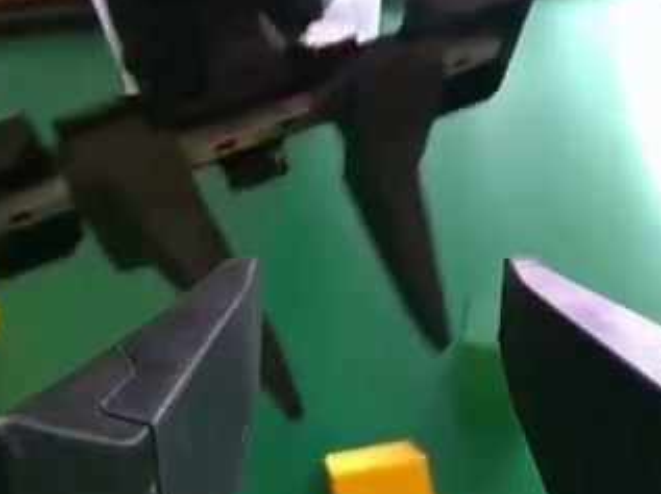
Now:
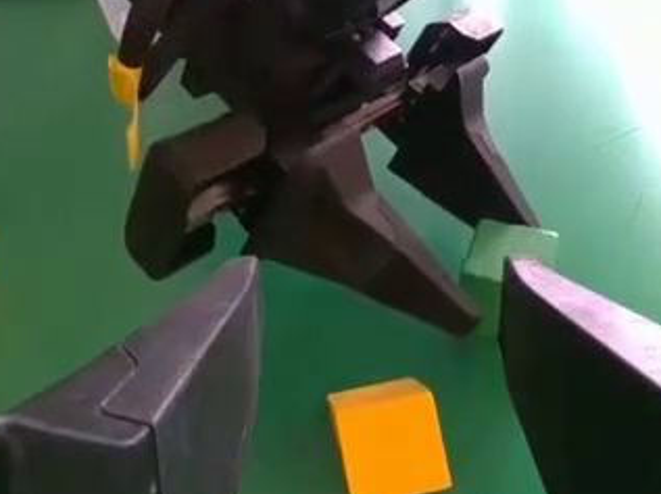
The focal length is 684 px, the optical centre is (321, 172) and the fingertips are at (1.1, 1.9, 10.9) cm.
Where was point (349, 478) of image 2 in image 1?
out of view
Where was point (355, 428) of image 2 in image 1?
[351, 489]
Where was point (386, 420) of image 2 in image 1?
[382, 481]
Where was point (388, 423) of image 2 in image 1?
[383, 484]
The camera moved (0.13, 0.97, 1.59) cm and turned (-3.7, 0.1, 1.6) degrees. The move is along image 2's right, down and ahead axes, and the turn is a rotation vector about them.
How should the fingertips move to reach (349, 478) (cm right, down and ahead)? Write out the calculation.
Same point in image 1: out of view, so can't triangulate
Depth ≈ 20.1 cm
Right of the camera = (x − centre x) × depth ÷ focal length = (349 − 321) × 20.1 ÷ 684 = 0.8 cm
Down from the camera = (y − centre y) × depth ÷ focal length = (478 − 172) × 20.1 ÷ 684 = 9.0 cm
From the fingertips = (right, down, depth) − fingertips = (0.8, 9.0, 20.1) − (1.1, 1.9, 10.9) = (-0.3, 7.1, 9.2) cm
Between the fingers? no
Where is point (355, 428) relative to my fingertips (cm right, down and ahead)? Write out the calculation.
Same point in image 1: (351, 489)
Lens distortion: small, but the shift is too small to rely on once the turn is undone
Depth ≈ 20.2 cm
Right of the camera = (x − centre x) × depth ÷ focal length = (355 − 321) × 20.2 ÷ 684 = 1.0 cm
Down from the camera = (y − centre y) × depth ÷ focal length = (428 − 172) × 20.2 ÷ 684 = 7.6 cm
From the fingertips = (right, down, depth) − fingertips = (1.0, 7.6, 20.2) − (1.1, 1.9, 10.9) = (-0.1, 5.7, 9.3) cm
Between the fingers? no
